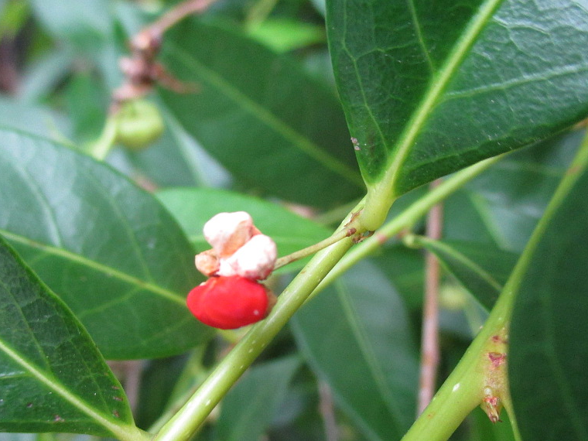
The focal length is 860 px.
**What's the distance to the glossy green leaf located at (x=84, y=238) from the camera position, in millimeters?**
75 millimeters

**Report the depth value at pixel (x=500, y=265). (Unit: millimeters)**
78 millimeters

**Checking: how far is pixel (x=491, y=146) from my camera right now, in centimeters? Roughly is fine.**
6 centimeters

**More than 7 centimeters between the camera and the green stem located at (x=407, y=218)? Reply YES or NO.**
YES

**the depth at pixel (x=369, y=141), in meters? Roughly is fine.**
0.06 meters

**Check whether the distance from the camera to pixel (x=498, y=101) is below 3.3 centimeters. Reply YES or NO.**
NO

